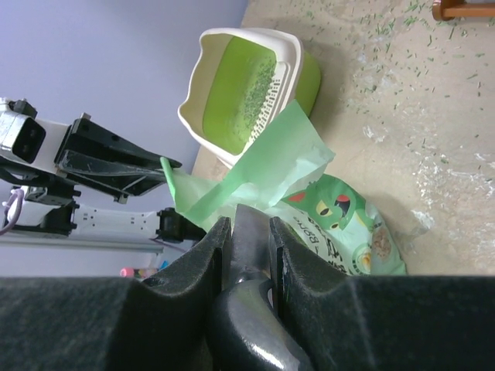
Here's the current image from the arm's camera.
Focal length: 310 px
The distance from the gripper fingertips to the bag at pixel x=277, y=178 is what?
1) 7.8 in
2) 4.4 in
Answer: 1
